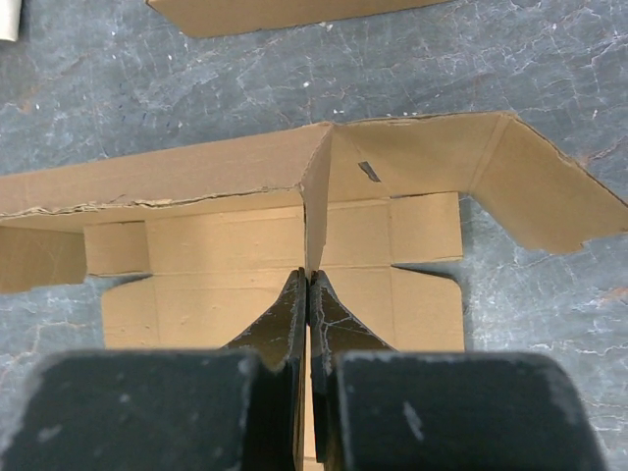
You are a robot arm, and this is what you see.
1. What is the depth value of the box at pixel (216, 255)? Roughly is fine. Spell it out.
Thirty-eight centimetres.
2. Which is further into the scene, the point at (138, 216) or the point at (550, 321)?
The point at (138, 216).
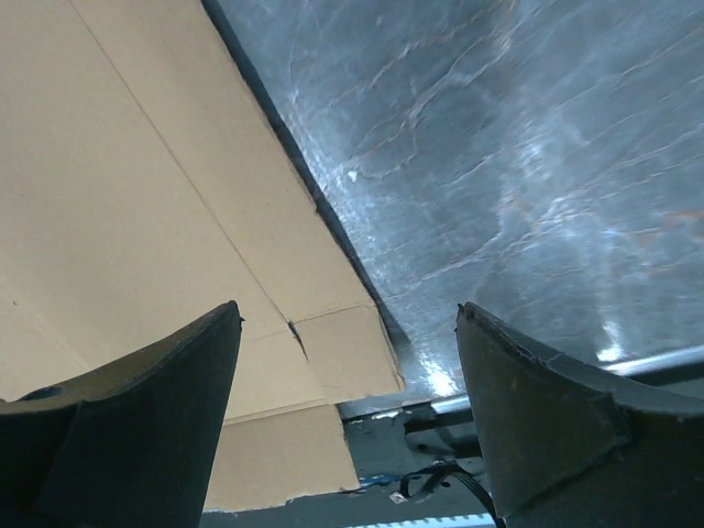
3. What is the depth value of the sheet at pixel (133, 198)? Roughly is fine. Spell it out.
Twenty-four centimetres.
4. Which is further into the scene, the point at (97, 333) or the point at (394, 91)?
The point at (97, 333).
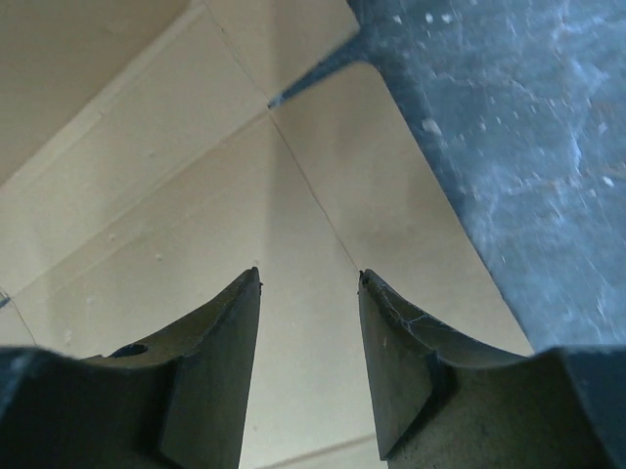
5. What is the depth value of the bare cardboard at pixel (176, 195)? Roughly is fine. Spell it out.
Twenty-two centimetres.
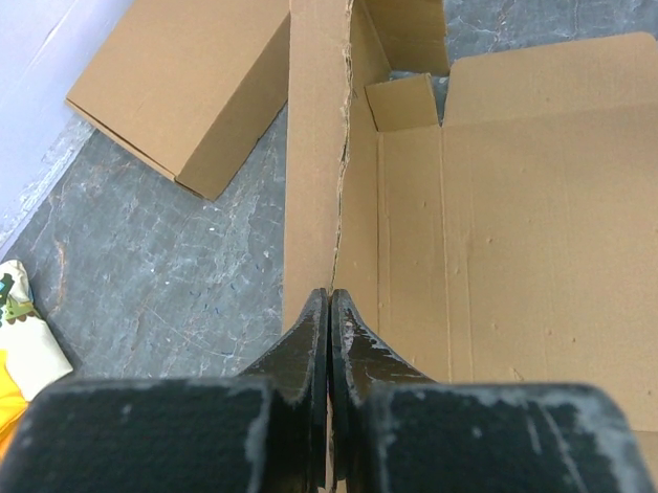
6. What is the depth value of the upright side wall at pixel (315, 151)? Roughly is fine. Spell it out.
Eighteen centimetres.
